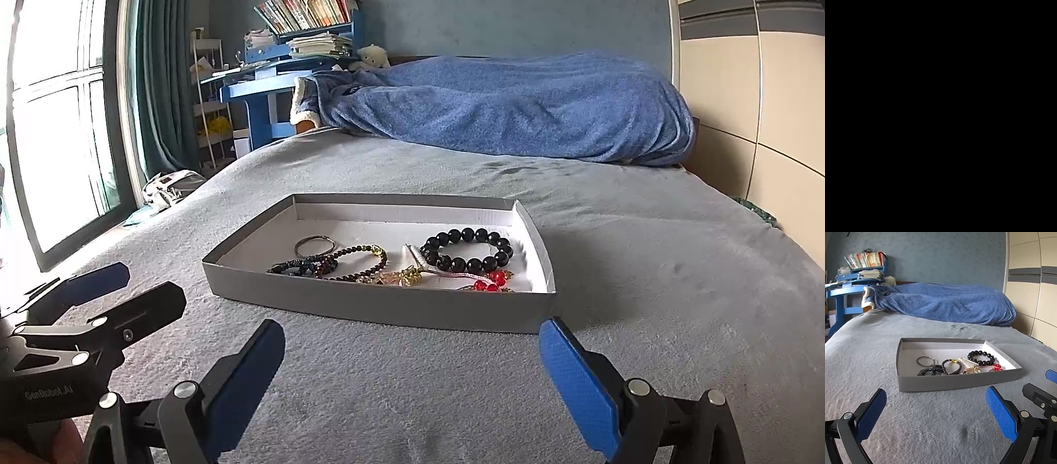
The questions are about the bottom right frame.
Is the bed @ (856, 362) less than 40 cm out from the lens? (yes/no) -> Yes.
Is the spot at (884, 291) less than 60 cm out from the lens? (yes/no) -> No.
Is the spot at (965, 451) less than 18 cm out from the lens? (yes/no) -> Yes.
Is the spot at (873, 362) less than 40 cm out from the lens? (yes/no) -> Yes.
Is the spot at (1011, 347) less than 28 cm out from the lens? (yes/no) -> No.
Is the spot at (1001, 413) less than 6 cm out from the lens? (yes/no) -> No.
